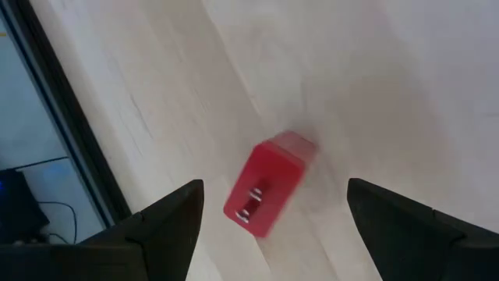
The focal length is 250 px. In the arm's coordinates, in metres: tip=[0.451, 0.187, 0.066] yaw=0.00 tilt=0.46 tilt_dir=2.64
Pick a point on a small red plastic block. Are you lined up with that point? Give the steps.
Small red plastic block: at (268, 187)
Going straight down, the gripper lands at: (282, 180)
Error right in the image ≈ -0.007 m
Error up in the image ≈ -0.005 m
Image right, in the arm's axes = (cos(yaw), sin(yaw)) = (cos(0.00), sin(0.00)) = (1.000, 0.000)
Image up, in the arm's axes = (-sin(yaw), cos(yaw)) = (0.000, 1.000)
Move = error right × image right + error up × image up = -0.007 × (1.000, 0.000) + (-0.005) × (0.000, 1.000) = (-0.007, -0.005) m
Goal = tip + move = (0.451, 0.187) + (-0.007, -0.005) = (0.444, 0.182) m
Distance to move = √((-0.007)² + (-0.005)²) = 0.009 m
Lined up (within 0.02 m)? 0.009 < 0.02, so yes
